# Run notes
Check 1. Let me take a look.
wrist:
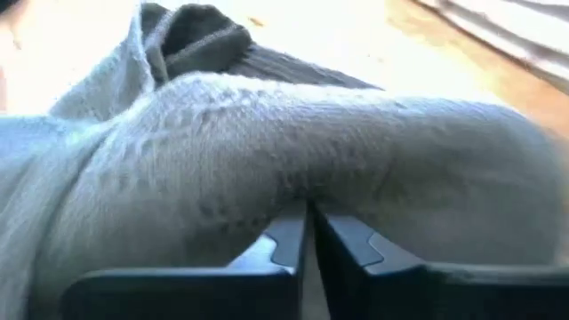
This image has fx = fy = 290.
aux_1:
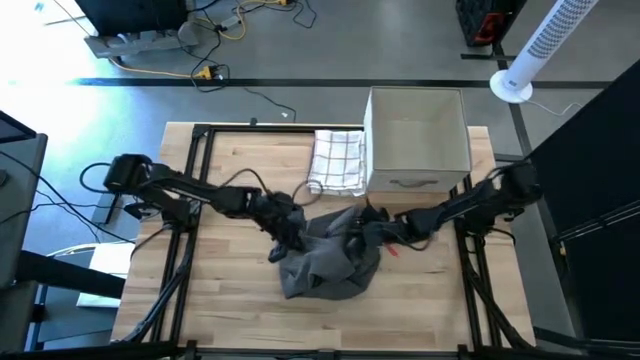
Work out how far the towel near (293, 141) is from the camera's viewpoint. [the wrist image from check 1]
10.3 centimetres
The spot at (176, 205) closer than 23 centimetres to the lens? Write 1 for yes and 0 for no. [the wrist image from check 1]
1
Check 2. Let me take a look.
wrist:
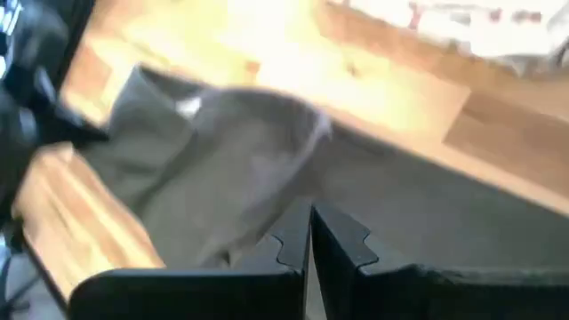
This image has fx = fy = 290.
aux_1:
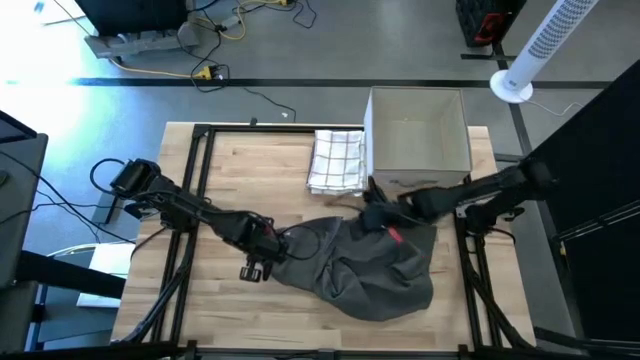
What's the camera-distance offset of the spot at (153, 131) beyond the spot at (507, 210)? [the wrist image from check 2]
11.3 centimetres
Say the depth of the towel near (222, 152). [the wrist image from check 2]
29.9 centimetres
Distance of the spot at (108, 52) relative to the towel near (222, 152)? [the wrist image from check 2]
27.8 centimetres
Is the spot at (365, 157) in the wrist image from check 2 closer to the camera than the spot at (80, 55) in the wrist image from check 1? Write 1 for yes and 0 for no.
1
